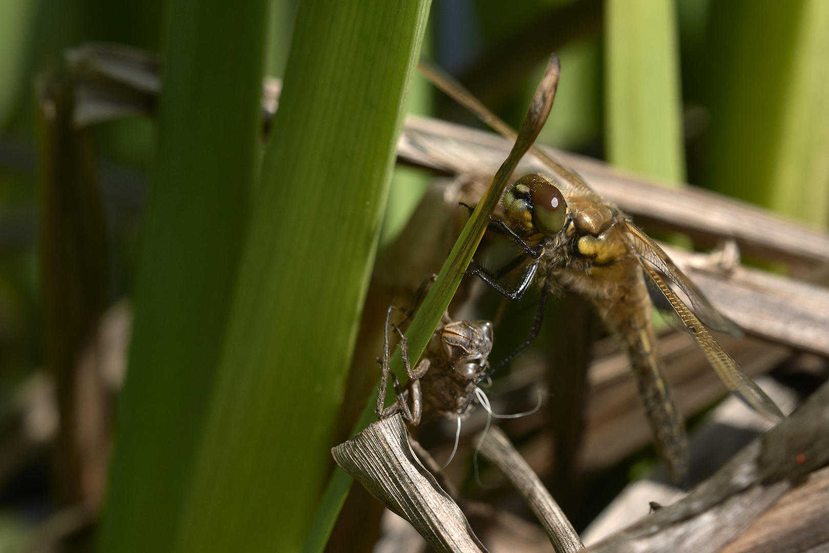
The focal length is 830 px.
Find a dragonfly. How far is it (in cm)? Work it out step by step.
Location: (604, 278)
Edges: (422, 59), (773, 420)
Span in pixels = sqrt((773 - 422)^2 + (420 - 59)^2) = 504 px
Real span ≈ 4.7 cm
Distance from the camera = focal length * real span / span in pixels = 830 * 4.7 / 504 = 7.7 cm
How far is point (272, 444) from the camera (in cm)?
6.3
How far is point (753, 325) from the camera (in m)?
0.079
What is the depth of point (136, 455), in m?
0.068
